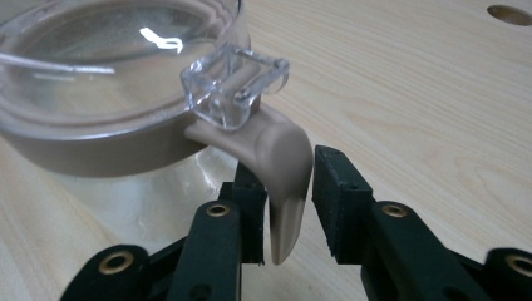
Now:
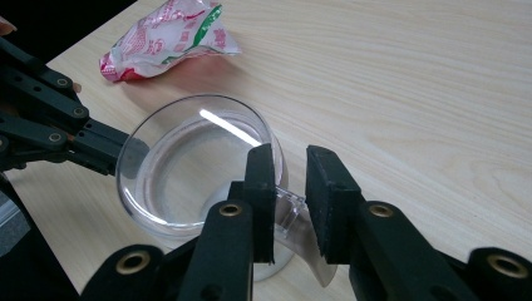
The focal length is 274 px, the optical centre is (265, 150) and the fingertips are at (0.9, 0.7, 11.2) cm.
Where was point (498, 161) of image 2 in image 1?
[484, 160]
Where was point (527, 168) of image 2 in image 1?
[513, 172]
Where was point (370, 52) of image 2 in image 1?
[357, 35]
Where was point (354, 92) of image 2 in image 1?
[335, 67]
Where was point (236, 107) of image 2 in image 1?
out of view
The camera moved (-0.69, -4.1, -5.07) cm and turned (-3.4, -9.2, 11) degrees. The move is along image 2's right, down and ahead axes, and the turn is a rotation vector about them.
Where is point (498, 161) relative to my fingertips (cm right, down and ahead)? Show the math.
Match in image 1: (484, 160)
Lens distortion: small
Without the rotation = (484, 160) rotated by (3.4, 9.2, -11) degrees = (564, 90)
Parallax in y = 90 - 161 = -71 px
Pixels from centre = 90 - 150 = -60 px
Depth = (focal length * move down - pixels from centre * move ahead) / parallax = (274 * (-4.1) - (-60) * (-5.07)) / (-71) = (-1123.4 - 304.2) / (-71) = -1427.6 / (-71) = 20.1 cm
Right of the camera ≈ 17.3 cm
Down from the camera ≈ 0.8 cm
From the fingertips = (right, down, depth) - fingertips = (17.3, 0.8, 20.1) - (0.9, 0.7, 11.2) = (16.4, 0.1, 8.9) cm
Would the fingertips close on that exact spot? no
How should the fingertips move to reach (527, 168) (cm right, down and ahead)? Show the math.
Match in image 1: (513, 172)
Lens distortion: small
Without the rotation = (513, 172) rotated by (3.4, 9.2, -11) degrees = (606, 97)
Parallax in x = 606 - 527 = 79 px
Pixels from centre = 606 - 265 = 341 px
Depth = (focal length * move right - pixels from centre * move ahead) / parallax = (274 * (-0.69) - 341 * (-5.07)) / 79 = (-189.06 - (-1728.87)) / 79 = 1539.81 / 79 = 19.5 cm
Right of the camera ≈ 18.8 cm
Down from the camera ≈ 1.3 cm
From the fingertips = (right, down, depth) - fingertips = (18.8, 1.3, 19.5) - (0.9, 0.7, 11.2) = (17.9, 0.6, 8.3) cm
Would the fingertips close on that exact spot? no
